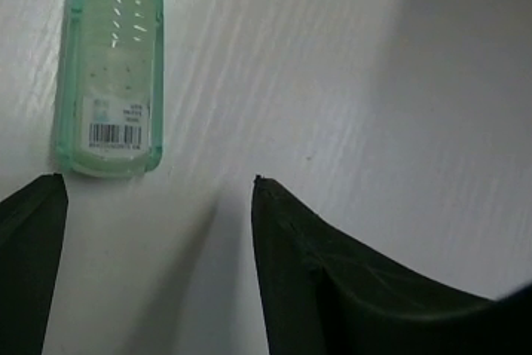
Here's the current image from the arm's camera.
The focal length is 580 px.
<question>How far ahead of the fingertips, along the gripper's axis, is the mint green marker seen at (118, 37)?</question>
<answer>1.3 in</answer>
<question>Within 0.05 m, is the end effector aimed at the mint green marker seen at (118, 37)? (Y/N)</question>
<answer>Y</answer>
